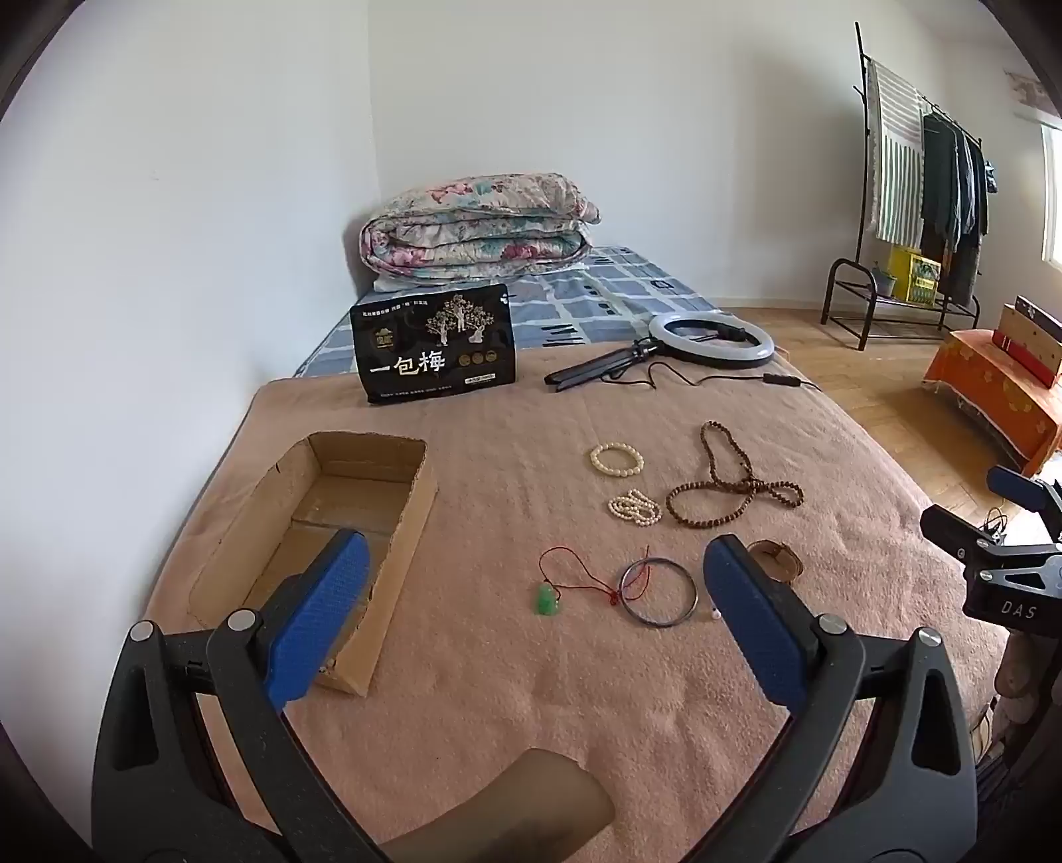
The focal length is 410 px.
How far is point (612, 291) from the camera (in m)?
1.06
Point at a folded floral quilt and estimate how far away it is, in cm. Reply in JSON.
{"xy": [478, 226], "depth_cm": 114.1}
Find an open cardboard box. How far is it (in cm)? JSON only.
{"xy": [319, 525], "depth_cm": 38.6}
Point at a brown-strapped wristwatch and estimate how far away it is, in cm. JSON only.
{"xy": [777, 559], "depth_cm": 32.5}
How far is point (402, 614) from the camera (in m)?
0.31
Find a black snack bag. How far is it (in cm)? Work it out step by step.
Pixel: (435, 346)
Edge pixels: (355, 356), (513, 332)
Apparent span = √((513 - 355)² + (356 - 332)²) = 160 px
Actual span ≈ 23.8 cm
Depth = focal length × actual span / apparent span = 410 × 23.8 / 160 = 61.0 cm
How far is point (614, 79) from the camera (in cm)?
125.8
